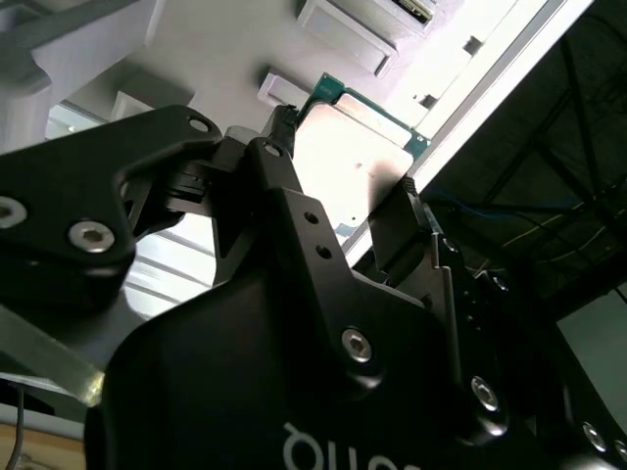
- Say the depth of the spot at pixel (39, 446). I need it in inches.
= 34.6
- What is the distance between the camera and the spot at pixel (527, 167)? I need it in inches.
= 46.1
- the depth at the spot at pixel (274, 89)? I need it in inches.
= 9.1
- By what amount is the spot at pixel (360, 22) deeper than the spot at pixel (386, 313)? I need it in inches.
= 4.8
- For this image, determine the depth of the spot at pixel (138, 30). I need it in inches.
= 7.9
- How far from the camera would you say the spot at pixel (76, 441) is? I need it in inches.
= 36.2
